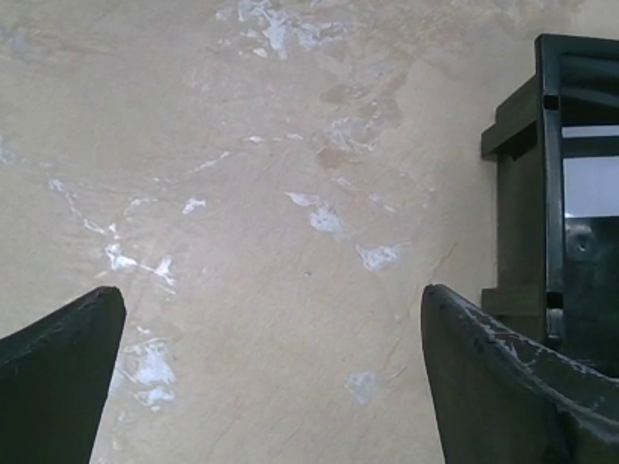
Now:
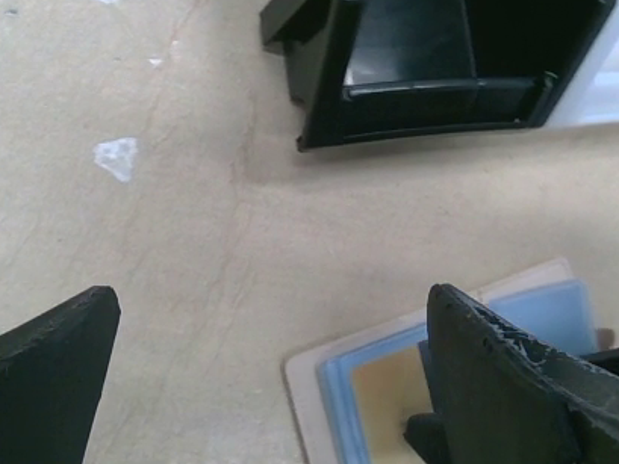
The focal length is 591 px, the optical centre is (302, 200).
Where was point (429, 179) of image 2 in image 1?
hidden
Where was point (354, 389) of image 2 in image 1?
out of view
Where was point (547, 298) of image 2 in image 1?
out of view
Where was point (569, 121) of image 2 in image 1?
out of view
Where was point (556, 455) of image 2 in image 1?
on the gripper
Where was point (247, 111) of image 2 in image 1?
hidden
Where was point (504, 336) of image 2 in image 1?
on the gripper
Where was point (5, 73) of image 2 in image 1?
[297, 316]
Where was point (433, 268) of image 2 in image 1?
out of view
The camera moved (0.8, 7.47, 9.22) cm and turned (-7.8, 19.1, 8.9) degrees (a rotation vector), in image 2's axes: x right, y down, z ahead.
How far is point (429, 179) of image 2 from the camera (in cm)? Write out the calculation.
Match in image 1: hidden, so can't triangulate
Estimated depth ≈ 27.9 cm
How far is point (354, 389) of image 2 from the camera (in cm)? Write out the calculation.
Match in image 1: out of view, so can't triangulate
Estimated depth ≈ 25.5 cm
